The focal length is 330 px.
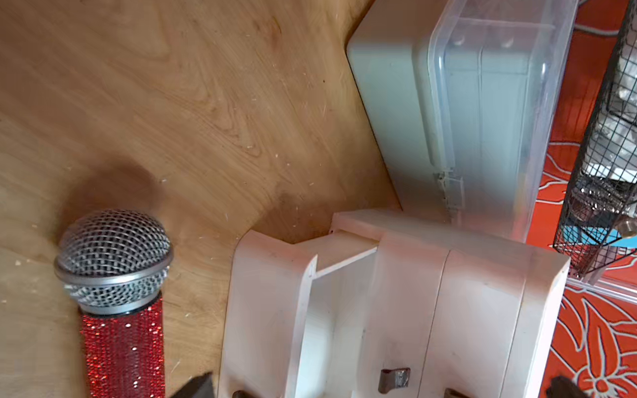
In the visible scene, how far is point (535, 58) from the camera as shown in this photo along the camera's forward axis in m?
0.258

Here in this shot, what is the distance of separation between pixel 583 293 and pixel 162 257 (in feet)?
3.438

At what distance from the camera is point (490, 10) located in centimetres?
29.7

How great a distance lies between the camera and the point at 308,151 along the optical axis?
36.0cm

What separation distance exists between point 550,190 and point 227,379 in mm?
631

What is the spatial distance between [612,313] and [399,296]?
826mm

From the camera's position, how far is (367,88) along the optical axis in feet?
1.260

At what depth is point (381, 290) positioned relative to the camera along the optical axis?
36.9 cm

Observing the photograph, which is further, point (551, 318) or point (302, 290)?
point (551, 318)

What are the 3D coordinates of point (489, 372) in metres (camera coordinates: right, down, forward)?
(0.168, 0.160, 0.302)

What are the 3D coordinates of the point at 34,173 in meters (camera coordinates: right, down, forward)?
(-0.140, -0.012, 0.194)

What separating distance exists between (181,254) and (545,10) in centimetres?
36.6

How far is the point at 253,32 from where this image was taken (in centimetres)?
27.8

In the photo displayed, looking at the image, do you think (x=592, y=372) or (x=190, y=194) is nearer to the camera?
(x=190, y=194)

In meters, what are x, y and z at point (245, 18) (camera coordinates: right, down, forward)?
(-0.053, -0.130, 0.269)

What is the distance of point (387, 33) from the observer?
1.131 feet

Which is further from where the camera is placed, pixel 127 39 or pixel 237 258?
pixel 237 258

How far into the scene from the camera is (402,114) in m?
0.377

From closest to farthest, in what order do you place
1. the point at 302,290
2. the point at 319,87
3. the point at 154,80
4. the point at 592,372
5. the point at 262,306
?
the point at 154,80 < the point at 302,290 < the point at 262,306 < the point at 319,87 < the point at 592,372

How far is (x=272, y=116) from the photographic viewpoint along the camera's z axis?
12.24 inches

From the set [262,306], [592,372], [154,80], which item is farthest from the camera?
[592,372]

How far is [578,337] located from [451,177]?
0.727 meters

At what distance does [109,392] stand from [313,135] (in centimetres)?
25.1
